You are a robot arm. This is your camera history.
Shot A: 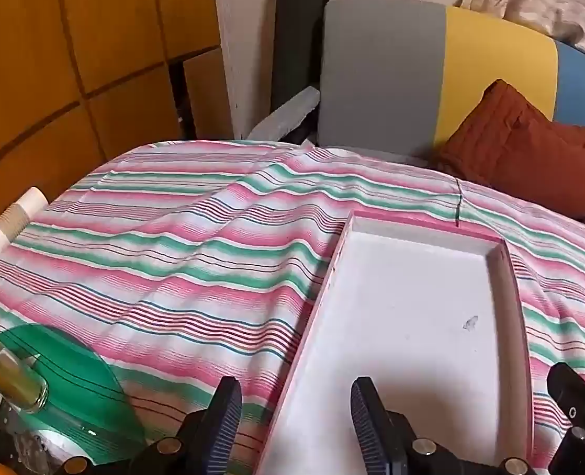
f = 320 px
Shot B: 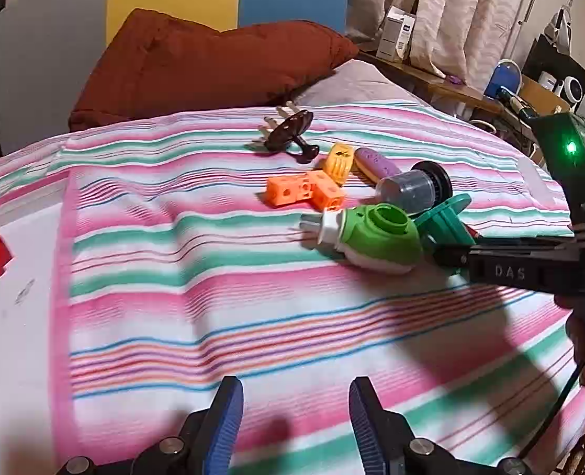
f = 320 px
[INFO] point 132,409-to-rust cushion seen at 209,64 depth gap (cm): 35
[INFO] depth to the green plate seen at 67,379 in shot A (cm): 25
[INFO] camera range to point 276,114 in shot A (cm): 80
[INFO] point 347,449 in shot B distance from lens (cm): 13
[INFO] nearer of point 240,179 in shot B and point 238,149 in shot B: point 240,179 in shot B
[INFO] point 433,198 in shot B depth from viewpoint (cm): 29
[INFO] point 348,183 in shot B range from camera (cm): 34
